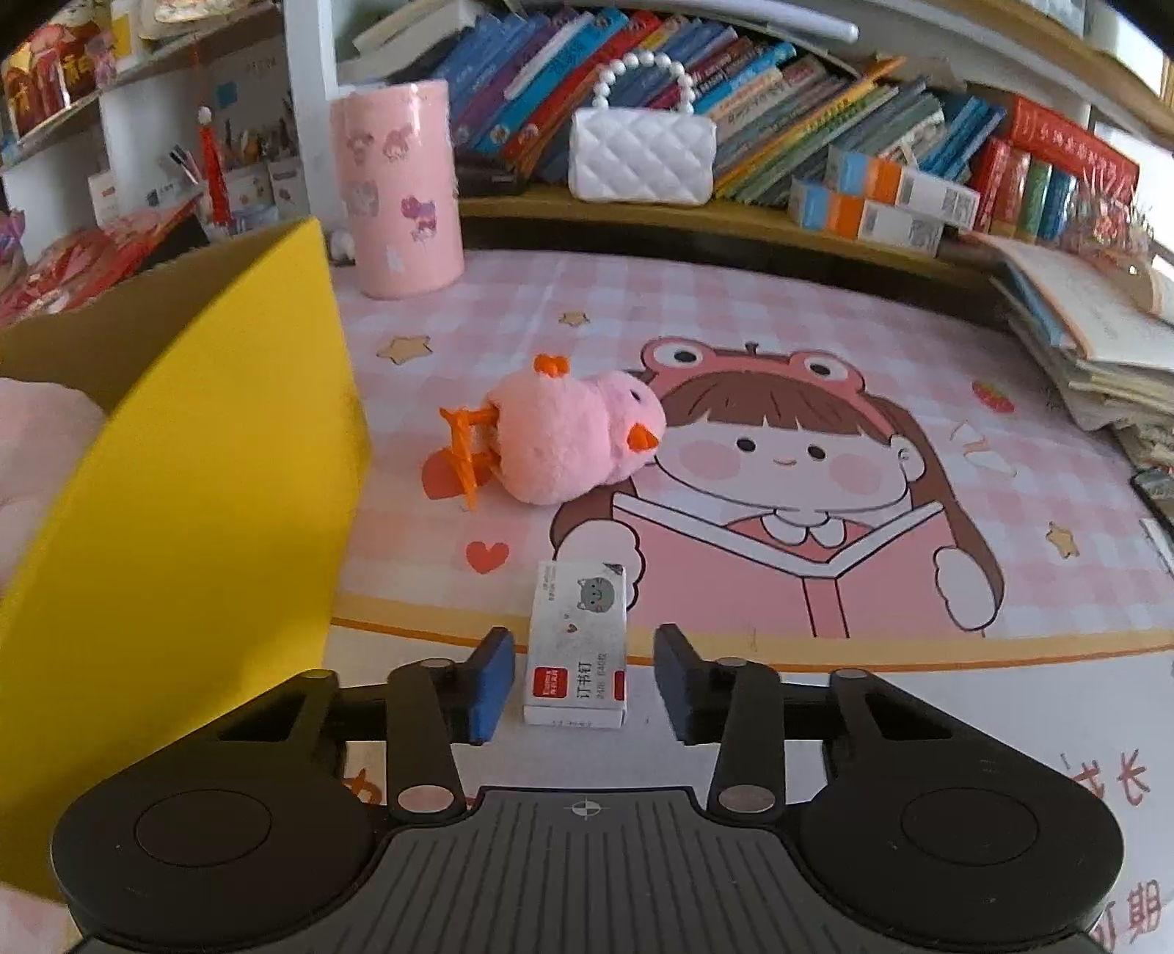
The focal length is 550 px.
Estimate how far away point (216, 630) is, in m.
0.11
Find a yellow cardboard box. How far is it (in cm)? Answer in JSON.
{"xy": [191, 515], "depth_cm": 10.2}
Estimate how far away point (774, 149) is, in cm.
40.9
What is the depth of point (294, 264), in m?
0.15
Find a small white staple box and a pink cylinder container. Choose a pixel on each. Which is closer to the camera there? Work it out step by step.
Small white staple box: pixel (576, 644), depth ≈ 16.2 cm
Pink cylinder container: pixel (398, 190), depth ≈ 31.2 cm
Compare the depths: 16.2 < 31.2
Answer: small white staple box
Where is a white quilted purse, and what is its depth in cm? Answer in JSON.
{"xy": [643, 155], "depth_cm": 38.7}
